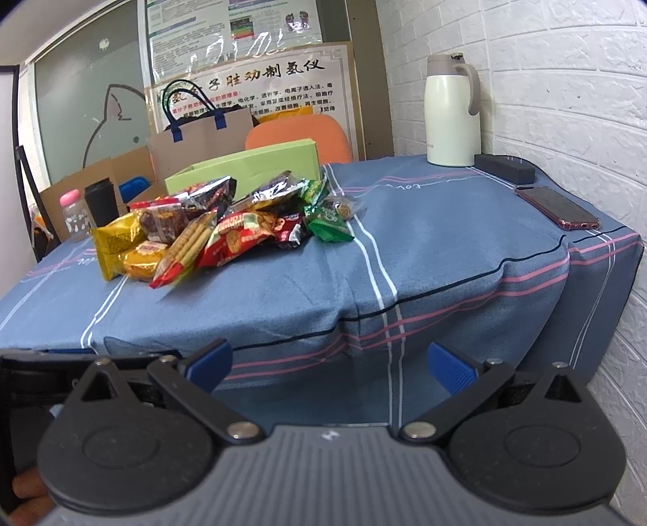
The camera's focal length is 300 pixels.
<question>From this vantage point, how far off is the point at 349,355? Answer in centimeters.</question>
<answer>~25.8 cm</answer>
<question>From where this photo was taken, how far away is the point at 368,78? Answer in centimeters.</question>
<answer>~119.0 cm</answer>
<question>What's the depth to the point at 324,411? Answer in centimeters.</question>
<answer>~29.2 cm</answer>
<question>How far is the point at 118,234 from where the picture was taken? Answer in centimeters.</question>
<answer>~31.8 cm</answer>
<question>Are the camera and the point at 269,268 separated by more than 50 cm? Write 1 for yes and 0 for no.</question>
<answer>0</answer>
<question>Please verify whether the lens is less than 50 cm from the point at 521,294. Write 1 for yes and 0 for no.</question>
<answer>1</answer>
